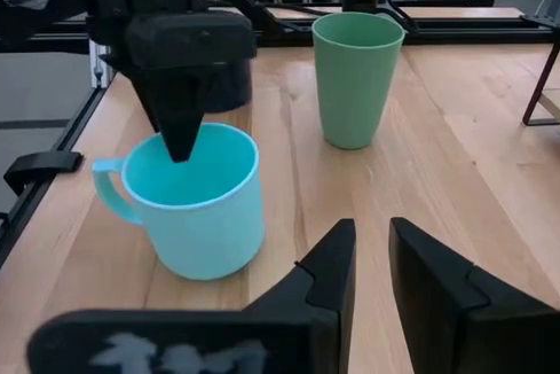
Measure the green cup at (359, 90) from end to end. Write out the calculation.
Physical span ≈ 13.6 cm
Endpoints: (359, 13), (359, 147)
Span in the image = 147 − 13 = 134 px
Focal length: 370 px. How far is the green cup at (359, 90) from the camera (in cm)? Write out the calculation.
Depth = focal length × physical span ÷ span in the image = 370 × 13.6 ÷ 134 = 37.6 cm
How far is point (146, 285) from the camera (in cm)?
27.1
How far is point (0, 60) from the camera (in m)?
2.214
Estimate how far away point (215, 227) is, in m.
0.235
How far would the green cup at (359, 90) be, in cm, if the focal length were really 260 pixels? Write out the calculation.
Depth = focal length × physical span ÷ span in the image = 260 × 13.6 ÷ 134 = 26.4 cm
